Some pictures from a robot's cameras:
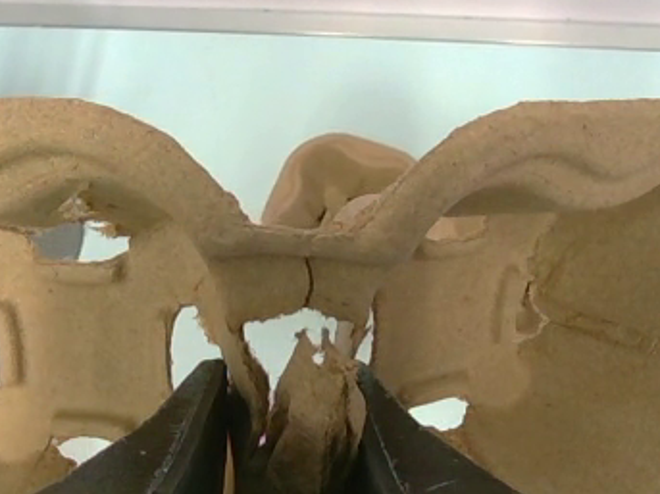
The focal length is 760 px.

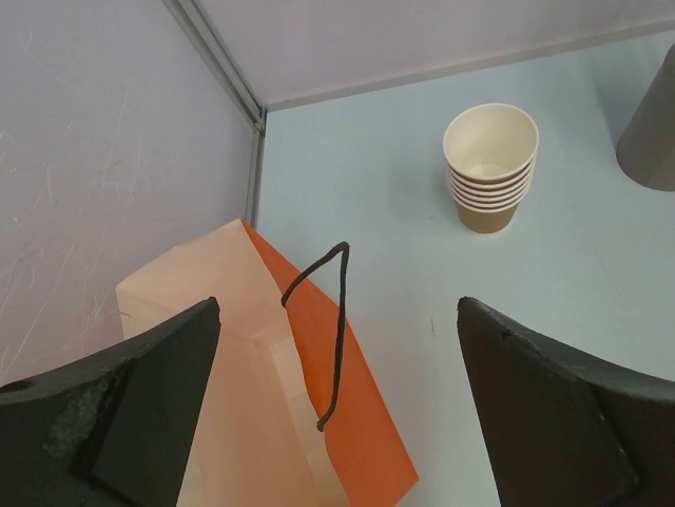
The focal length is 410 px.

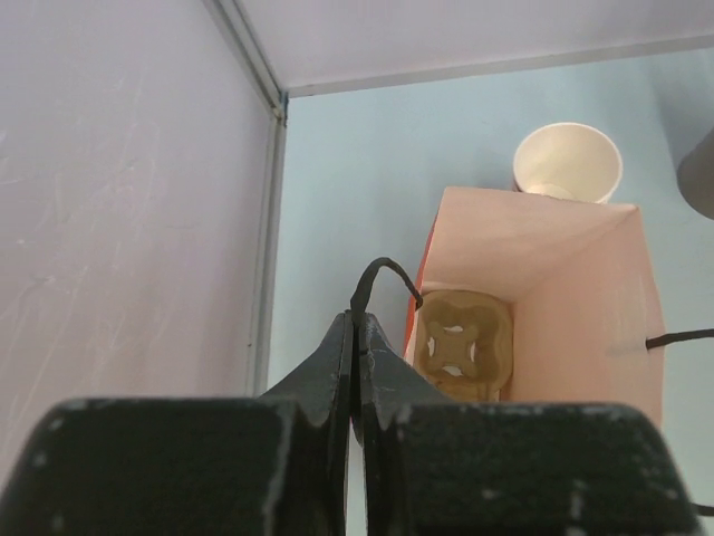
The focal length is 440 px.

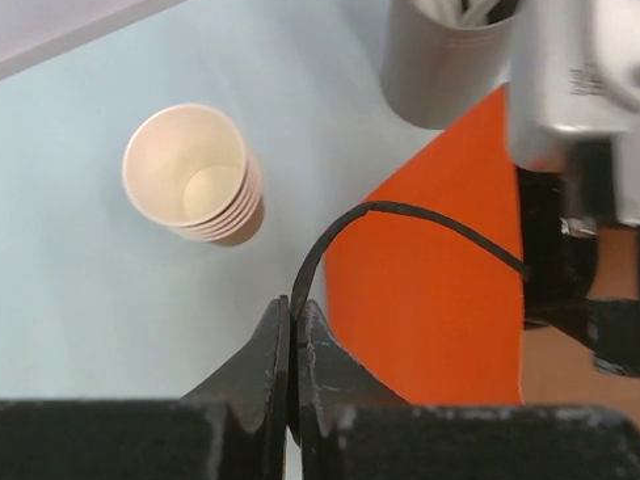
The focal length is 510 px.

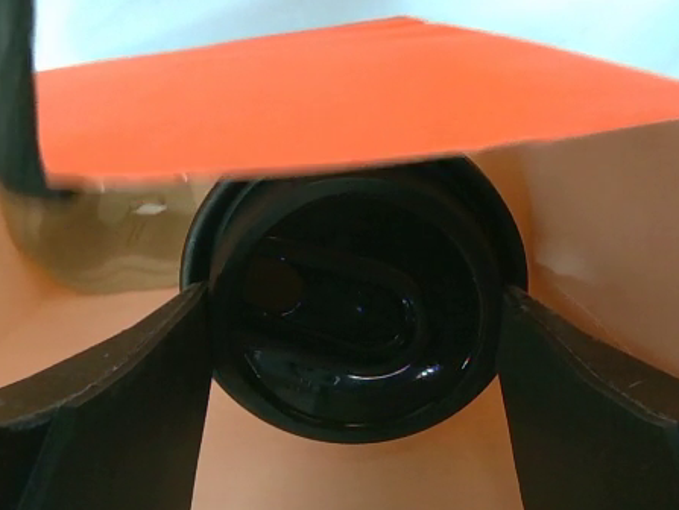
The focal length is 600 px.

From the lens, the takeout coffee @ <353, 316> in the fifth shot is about 15.3 cm away.
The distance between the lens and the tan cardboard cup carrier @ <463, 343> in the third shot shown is 42.2 cm.
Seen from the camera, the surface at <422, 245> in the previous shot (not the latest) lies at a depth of 28.1 cm.
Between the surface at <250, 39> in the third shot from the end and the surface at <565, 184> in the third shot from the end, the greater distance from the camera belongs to the surface at <250, 39> in the third shot from the end.
